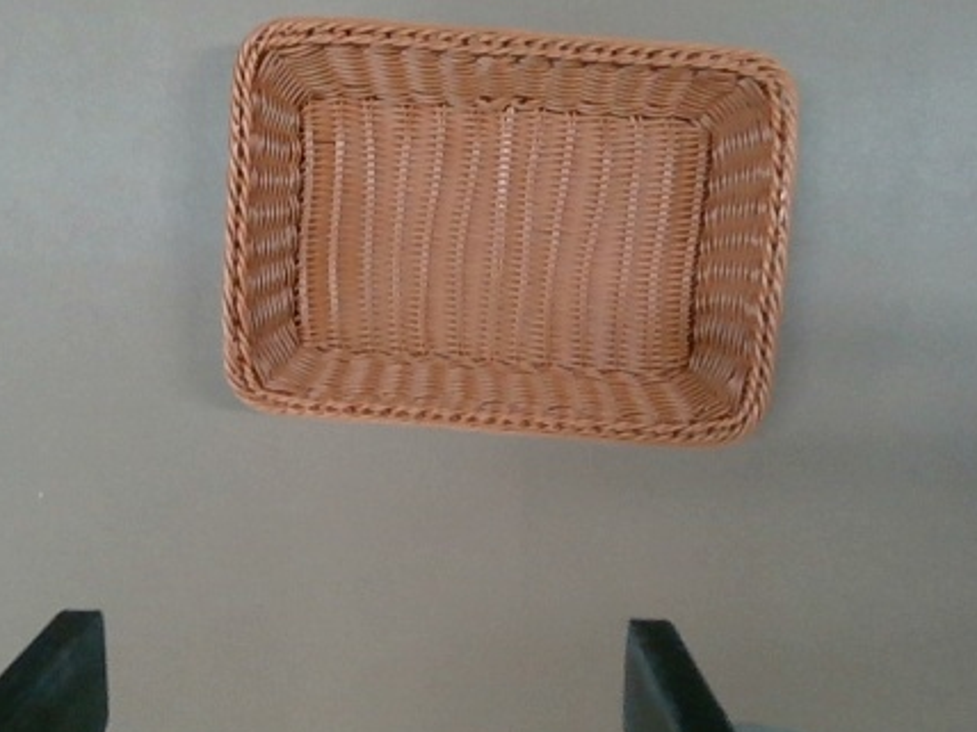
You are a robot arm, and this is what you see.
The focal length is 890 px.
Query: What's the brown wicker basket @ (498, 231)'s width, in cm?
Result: 24.1 cm
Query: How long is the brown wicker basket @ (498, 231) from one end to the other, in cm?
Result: 34.0 cm
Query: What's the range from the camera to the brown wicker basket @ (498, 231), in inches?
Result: 23.6 in
